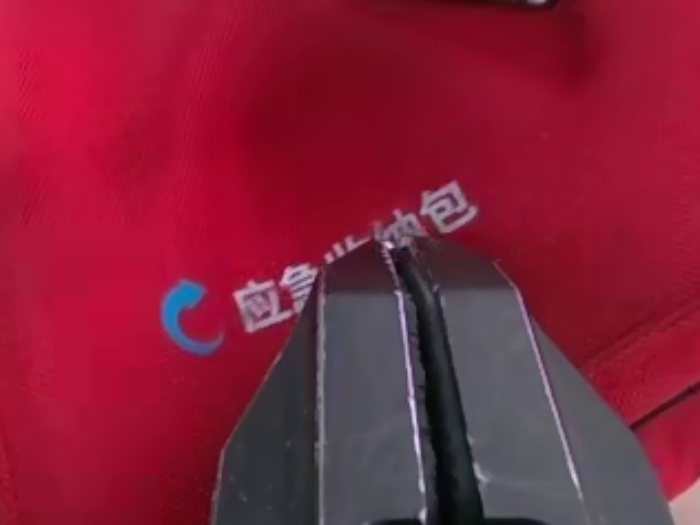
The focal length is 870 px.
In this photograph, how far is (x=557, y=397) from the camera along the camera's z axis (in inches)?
2.65

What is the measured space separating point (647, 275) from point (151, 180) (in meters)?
0.063

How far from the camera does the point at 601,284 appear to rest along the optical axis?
0.098 metres

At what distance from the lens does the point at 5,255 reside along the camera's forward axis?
111 millimetres

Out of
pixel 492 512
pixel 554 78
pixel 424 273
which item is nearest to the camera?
pixel 492 512

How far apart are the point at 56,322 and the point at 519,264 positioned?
56mm

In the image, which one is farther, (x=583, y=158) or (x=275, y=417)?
(x=583, y=158)

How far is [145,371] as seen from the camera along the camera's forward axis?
0.334 ft

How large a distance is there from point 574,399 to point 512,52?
0.059 meters

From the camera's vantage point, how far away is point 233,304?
106mm

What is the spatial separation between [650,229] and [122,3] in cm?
8.5

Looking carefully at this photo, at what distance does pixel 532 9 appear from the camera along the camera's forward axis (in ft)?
0.376

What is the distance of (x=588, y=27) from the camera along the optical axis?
111mm

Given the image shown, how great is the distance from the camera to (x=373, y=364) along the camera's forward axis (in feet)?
0.225

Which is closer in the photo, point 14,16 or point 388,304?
point 388,304

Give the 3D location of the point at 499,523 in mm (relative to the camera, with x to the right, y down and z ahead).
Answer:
(10, 17, 59)

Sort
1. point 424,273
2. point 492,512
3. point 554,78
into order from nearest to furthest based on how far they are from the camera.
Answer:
1. point 492,512
2. point 424,273
3. point 554,78

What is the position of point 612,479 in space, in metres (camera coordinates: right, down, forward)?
(0.019, 0.015, 0.063)

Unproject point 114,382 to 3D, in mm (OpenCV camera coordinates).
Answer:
(-28, 14, 101)

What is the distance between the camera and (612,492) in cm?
6.2

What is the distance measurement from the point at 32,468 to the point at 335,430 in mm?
50

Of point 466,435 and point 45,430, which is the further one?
point 45,430

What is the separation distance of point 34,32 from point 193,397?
66 mm
